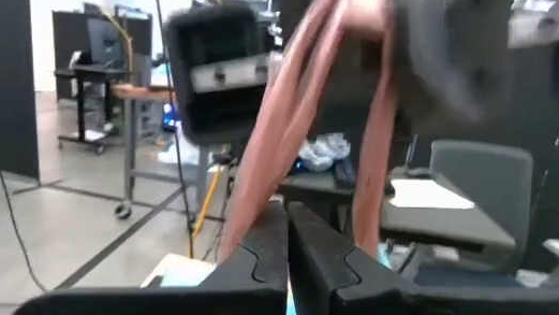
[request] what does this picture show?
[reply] a gripper's dark jaws in front of a pinkish strip of soft material, with blurry dark shapes above it and a room with desks and a chair behind.
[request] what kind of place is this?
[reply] it looks like a lab or workshop with desks, a chair, cables and a pale floor.
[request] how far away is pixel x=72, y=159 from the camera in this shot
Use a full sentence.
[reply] Pixel x=72, y=159 has a depth from the camera of 3.57 m.
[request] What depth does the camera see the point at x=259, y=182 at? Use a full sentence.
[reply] The camera sees the point at x=259, y=182 at a depth of 0.09 m.
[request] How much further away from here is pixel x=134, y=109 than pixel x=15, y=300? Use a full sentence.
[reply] Taking pixel x=15, y=300 as the reference, pixel x=134, y=109 is farther away by 0.70 m.
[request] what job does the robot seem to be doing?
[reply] handling a strip of soft, pinkish material
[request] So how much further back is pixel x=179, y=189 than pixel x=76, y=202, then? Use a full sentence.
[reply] The extra depth of pixel x=179, y=189 over pixel x=76, y=202 is 0.42 m.
